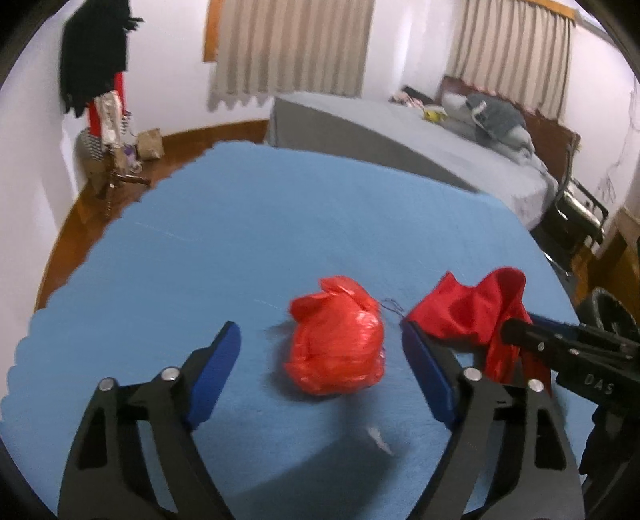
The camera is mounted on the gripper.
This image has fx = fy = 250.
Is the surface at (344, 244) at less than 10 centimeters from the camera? No
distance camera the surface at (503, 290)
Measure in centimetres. 15.2
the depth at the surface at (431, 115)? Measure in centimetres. 162.3
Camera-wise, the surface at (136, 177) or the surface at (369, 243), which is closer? surface at (369, 243)
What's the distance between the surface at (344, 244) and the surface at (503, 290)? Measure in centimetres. 14.4
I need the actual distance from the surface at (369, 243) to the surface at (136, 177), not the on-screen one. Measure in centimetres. 162.3
